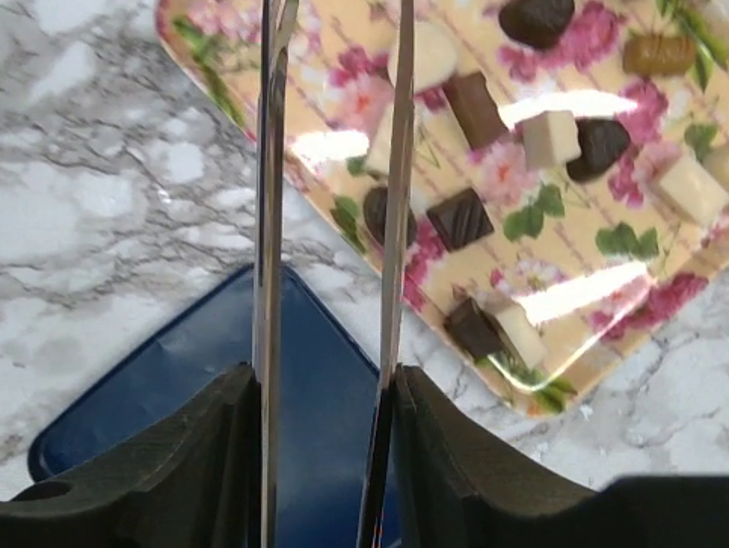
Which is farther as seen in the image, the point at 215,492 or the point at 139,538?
the point at 215,492

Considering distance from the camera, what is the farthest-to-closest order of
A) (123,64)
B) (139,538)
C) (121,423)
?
(121,423) > (123,64) > (139,538)

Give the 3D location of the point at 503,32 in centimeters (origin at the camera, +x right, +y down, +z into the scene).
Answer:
(7.0, -12.2, 30.5)

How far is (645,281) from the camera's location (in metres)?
0.33

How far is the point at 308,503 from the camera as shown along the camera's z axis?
33.5 cm

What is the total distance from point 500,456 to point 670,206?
27.8 cm

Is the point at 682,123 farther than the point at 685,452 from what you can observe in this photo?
No

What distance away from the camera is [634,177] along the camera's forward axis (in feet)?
1.04

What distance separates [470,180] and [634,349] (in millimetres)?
127

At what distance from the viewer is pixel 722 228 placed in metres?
0.33

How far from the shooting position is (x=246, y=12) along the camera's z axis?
29.9 cm

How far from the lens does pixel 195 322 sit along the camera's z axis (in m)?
0.32

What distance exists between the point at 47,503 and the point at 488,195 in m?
0.28

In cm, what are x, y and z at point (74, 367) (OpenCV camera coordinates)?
(-16.0, 5.2, 32.0)

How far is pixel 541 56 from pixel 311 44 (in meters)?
0.12

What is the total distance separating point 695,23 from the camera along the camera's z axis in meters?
0.31

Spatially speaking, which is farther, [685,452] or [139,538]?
[685,452]

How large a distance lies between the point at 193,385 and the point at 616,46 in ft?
0.94

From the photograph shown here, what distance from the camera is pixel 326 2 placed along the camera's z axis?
30.0 centimetres

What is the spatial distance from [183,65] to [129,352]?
6.00 inches

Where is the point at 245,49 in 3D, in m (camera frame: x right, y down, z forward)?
(-0.060, -0.113, 0.301)

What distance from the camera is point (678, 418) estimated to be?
342 millimetres

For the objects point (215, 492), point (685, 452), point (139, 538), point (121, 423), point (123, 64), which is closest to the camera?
point (139, 538)
